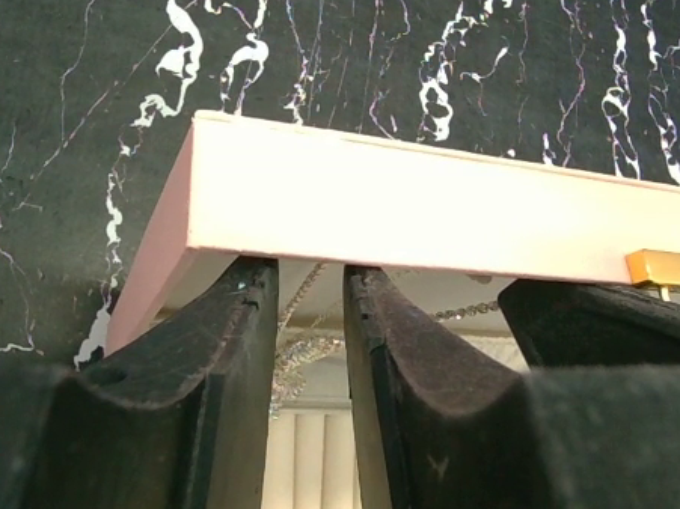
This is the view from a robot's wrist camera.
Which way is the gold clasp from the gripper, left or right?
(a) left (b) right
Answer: (b)
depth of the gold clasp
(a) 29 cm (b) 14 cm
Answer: (b)
